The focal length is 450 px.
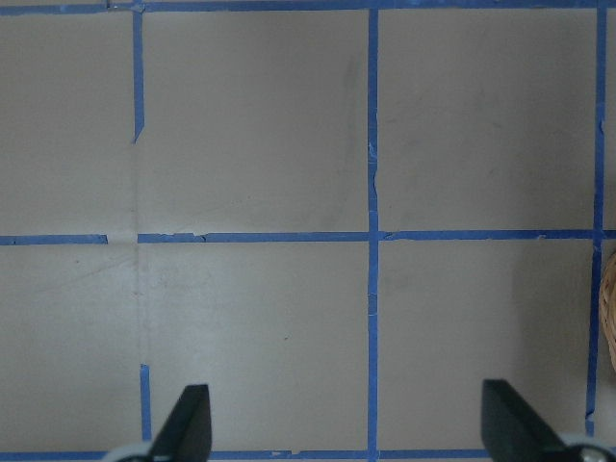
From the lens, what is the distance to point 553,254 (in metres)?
0.474

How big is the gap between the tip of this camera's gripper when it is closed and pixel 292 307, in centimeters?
32.0

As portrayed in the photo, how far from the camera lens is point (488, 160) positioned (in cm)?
46.7

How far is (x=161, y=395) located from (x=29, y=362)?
0.147 m

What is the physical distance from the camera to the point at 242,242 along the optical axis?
47.2cm

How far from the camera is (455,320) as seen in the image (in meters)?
0.478

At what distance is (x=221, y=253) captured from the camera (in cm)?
47.4

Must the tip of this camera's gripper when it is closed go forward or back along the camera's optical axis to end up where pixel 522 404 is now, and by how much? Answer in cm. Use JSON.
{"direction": "back", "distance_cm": 3.4}

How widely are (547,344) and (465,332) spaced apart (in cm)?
9.0

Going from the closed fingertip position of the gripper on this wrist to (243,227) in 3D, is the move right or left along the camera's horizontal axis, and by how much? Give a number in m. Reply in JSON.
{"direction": "left", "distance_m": 0.081}

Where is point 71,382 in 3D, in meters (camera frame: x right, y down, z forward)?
(-0.258, 0.164, 0.483)

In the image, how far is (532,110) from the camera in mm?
463

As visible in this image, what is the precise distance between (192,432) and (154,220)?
1.239ft

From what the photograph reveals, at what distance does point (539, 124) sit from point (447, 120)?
0.096 meters

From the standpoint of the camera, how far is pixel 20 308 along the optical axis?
47.8 cm

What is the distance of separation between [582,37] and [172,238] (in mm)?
474

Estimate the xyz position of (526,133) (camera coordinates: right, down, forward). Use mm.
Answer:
(226, -102, 465)

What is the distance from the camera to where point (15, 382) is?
484 millimetres

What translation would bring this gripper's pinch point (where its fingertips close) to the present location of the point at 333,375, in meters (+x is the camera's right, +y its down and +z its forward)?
(0.013, 0.098, 0.322)

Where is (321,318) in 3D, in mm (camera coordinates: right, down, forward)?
(13, 93, 478)

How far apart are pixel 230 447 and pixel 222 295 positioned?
168 millimetres

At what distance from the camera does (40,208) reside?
0.471 m
